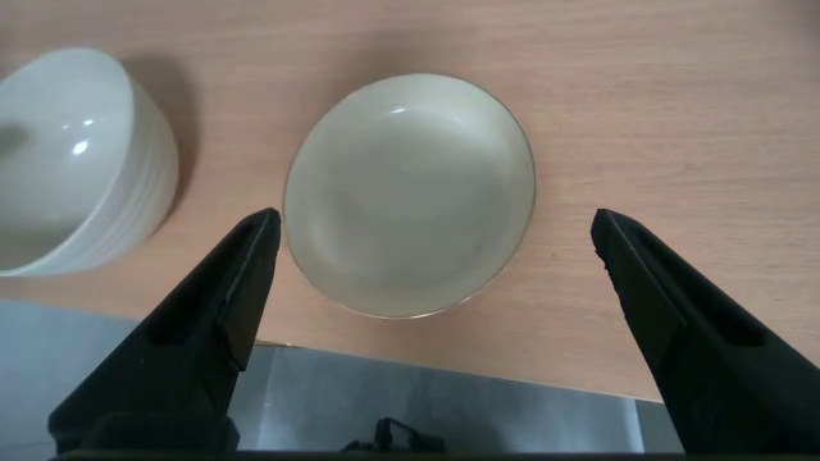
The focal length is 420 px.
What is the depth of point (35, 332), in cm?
57.7
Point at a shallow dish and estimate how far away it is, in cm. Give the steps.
Pixel: (410, 192)
Edges: (317, 288), (502, 103)
Apparent span = √((502 − 317)² + (288 − 103)²) = 262 px
Actual span ≈ 14.2 cm
Depth = focal length × actual span ÷ apparent span = 420 × 14.2 ÷ 262 = 22.8 cm
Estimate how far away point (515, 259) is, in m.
0.22
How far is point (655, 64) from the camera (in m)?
0.24
